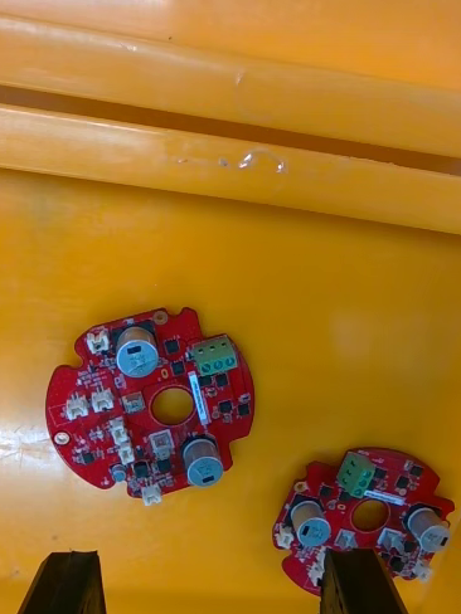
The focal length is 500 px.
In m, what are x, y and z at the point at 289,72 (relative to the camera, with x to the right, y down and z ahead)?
(0.014, -0.057, 0.122)

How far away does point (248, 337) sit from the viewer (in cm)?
21.6

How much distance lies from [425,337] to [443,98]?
0.396 ft

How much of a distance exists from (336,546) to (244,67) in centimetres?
22.8

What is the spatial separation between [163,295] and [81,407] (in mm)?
59

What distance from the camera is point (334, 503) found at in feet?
0.80

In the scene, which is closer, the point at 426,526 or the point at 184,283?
the point at 184,283

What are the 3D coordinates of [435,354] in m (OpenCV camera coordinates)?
(0.093, 0.022, 0.225)

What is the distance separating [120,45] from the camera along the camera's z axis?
11.8 centimetres

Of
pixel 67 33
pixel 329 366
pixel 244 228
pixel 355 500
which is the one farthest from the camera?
pixel 355 500

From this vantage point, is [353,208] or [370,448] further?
[370,448]

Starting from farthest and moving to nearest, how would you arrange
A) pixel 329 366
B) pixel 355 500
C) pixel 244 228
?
pixel 355 500 > pixel 329 366 > pixel 244 228

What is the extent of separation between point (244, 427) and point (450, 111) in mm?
153

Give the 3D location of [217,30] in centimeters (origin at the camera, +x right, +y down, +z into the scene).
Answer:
(-0.5, -9.5, 17.4)

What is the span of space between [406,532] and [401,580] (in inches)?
1.93

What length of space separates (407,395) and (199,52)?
0.18m

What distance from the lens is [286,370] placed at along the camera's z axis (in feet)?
0.73

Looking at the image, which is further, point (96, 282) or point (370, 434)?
point (370, 434)

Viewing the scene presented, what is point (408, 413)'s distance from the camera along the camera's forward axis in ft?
0.77

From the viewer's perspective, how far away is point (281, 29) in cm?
17.6

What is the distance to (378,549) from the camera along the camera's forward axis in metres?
0.26

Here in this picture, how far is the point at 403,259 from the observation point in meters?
0.21

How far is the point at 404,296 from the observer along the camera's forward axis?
214 millimetres
